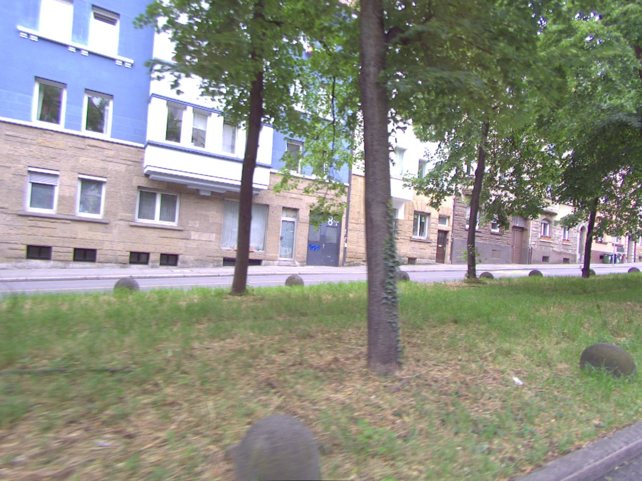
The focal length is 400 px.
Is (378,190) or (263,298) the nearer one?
(378,190)

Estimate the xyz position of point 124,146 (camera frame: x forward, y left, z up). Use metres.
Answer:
(16.07, 8.08, 3.70)

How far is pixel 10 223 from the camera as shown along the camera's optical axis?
14118mm

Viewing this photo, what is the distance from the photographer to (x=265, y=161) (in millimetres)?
18221

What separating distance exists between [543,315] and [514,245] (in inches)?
1090

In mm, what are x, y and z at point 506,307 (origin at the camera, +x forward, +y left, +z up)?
(7044, -3276, -1140)

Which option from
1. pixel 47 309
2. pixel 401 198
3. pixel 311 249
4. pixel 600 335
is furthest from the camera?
pixel 401 198

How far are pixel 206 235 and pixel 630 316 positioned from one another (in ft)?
50.0

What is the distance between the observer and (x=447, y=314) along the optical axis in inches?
248

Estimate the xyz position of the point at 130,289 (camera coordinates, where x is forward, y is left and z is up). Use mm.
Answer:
(7815, 3822, -936)

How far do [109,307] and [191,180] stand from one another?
12413 mm

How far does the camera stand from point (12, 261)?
14.2 meters

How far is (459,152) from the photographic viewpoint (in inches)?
414

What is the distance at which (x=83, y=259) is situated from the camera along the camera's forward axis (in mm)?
15414

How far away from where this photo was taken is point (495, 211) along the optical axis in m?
12.9

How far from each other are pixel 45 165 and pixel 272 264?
9.78m

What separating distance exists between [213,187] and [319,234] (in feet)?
21.1

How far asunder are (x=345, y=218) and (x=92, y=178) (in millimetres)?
12371

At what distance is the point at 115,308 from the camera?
531cm

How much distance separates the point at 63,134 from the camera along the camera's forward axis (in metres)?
14.9

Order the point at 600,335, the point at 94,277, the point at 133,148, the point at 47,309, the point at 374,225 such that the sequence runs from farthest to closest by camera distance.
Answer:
1. the point at 133,148
2. the point at 94,277
3. the point at 600,335
4. the point at 47,309
5. the point at 374,225

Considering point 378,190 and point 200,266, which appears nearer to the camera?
point 378,190

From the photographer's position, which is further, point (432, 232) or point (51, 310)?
point (432, 232)
